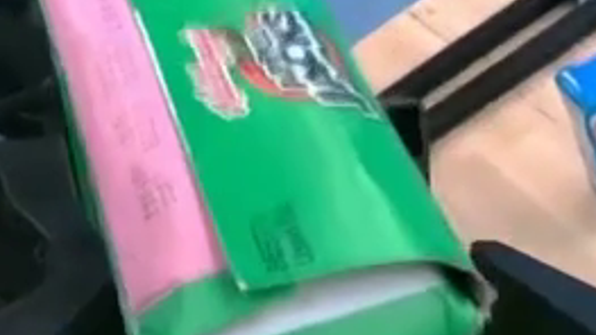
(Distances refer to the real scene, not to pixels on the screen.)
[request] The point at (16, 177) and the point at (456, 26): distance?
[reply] Roughly 62.6 centimeters in a straight line.
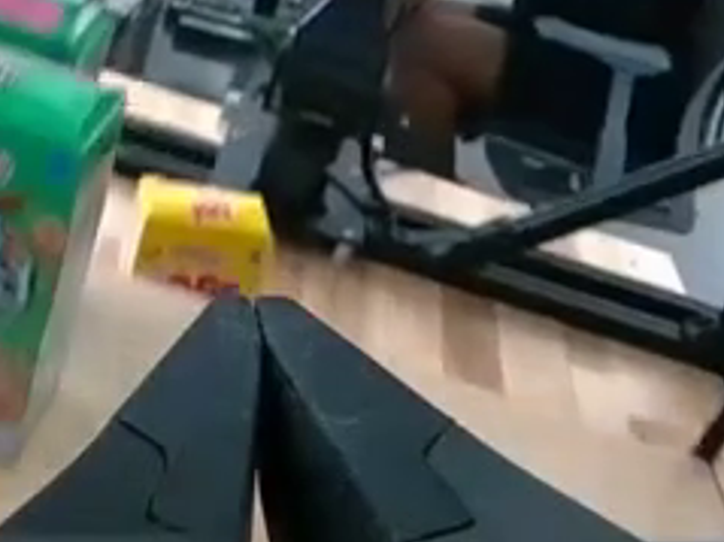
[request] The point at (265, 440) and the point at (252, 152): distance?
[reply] Roughly 69.6 centimeters in a straight line.
